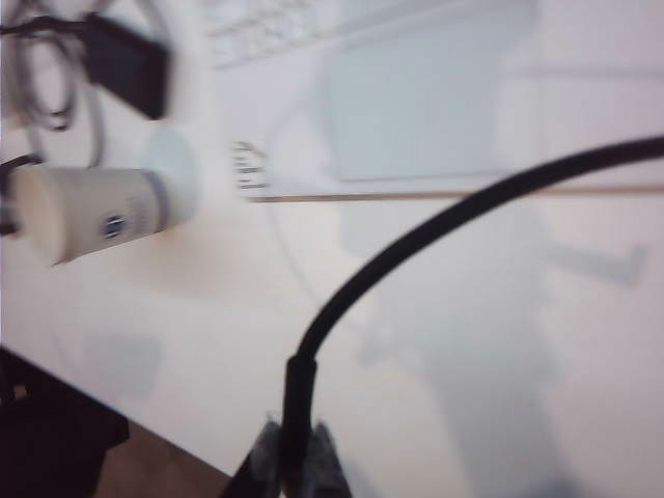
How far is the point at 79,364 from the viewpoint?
0.594 meters

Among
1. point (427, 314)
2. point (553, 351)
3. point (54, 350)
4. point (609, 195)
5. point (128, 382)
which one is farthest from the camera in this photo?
point (54, 350)

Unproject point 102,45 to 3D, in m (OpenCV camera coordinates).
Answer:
(-0.178, -0.153, 0.358)

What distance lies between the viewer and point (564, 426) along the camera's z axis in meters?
0.232

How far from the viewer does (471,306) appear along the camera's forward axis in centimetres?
24.8

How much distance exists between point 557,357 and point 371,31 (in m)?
0.182

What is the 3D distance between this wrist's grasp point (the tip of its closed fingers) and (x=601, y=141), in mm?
167

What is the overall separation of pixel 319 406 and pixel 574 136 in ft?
0.790

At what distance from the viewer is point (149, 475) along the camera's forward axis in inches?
89.22

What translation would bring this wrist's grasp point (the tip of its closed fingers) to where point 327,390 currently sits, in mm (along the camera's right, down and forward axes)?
(1, 63, 233)

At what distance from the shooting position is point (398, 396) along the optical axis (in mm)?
291

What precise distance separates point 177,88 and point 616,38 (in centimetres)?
28.4

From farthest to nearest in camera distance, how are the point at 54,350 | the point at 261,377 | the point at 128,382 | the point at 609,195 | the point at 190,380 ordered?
1. the point at 54,350
2. the point at 128,382
3. the point at 190,380
4. the point at 261,377
5. the point at 609,195

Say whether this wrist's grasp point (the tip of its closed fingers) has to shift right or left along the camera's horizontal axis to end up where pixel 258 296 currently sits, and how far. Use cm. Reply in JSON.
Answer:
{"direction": "left", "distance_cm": 5.0}

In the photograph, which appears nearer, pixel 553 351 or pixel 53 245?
pixel 553 351

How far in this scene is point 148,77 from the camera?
339mm

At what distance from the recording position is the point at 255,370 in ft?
1.229

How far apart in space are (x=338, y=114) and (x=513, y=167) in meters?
0.099

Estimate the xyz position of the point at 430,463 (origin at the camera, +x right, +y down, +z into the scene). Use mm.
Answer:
(56, 130, 286)

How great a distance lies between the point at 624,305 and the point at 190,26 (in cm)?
30.8

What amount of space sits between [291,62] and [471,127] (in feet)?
0.373

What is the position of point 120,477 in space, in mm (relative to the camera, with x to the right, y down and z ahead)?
(-1136, 1205, 2478)

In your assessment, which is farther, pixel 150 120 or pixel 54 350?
pixel 54 350

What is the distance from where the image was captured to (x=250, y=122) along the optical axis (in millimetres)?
304

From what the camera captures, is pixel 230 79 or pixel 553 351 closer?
pixel 553 351

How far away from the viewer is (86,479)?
1.457 m

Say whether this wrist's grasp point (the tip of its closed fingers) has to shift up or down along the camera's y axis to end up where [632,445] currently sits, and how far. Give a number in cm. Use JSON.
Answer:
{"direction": "down", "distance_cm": 5.3}
